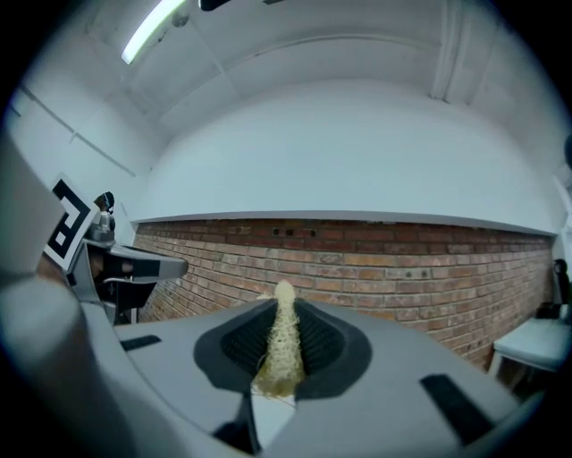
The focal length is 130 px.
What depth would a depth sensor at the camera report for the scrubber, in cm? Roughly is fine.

8

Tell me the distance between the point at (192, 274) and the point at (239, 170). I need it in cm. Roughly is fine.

73

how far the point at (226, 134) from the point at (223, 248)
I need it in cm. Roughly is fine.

98

